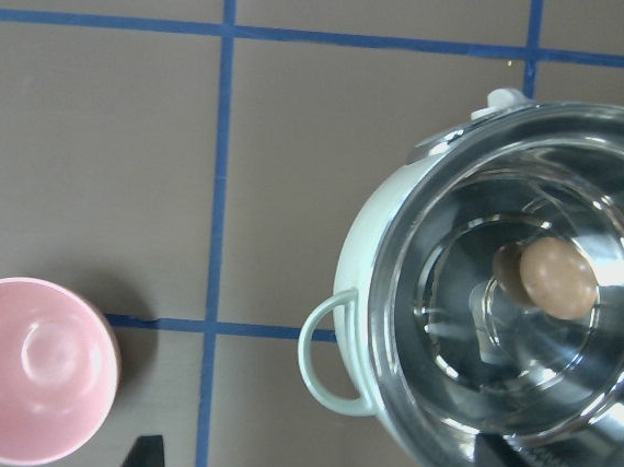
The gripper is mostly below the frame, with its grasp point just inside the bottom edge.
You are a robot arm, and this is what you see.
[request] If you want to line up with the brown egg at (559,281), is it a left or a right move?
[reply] right
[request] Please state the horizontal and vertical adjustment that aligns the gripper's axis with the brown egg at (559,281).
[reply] right by 6.9in, then up by 1.1in
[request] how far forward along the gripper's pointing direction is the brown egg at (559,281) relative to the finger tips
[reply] 7.0in
